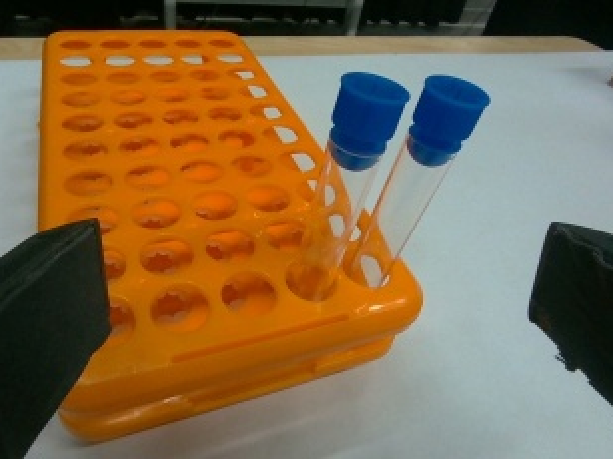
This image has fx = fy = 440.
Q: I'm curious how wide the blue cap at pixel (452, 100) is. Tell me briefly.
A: Best guess: 1.5 centimetres.
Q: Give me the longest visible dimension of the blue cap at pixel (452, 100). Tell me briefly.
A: Somewhere around 2.3 centimetres.
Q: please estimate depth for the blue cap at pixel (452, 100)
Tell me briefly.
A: I'd say 10.4 centimetres.
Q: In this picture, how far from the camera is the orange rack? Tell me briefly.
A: Close to 19.5 centimetres.
